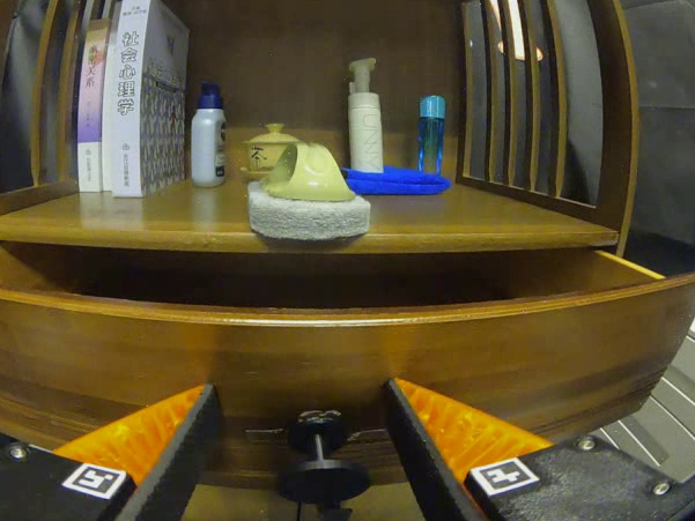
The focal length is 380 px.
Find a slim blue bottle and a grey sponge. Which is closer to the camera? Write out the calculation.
Slim blue bottle: pixel (433, 105), depth ≈ 45.0 cm
Grey sponge: pixel (283, 217), depth ≈ 22.4 cm
Depths: 22.4 < 45.0
Answer: grey sponge
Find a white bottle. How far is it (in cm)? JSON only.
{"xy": [366, 136], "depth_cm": 47.2}
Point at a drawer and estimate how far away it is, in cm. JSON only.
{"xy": [63, 333], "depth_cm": 14.0}
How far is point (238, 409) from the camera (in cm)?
14.7
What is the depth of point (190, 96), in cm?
52.9
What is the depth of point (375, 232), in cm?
24.5
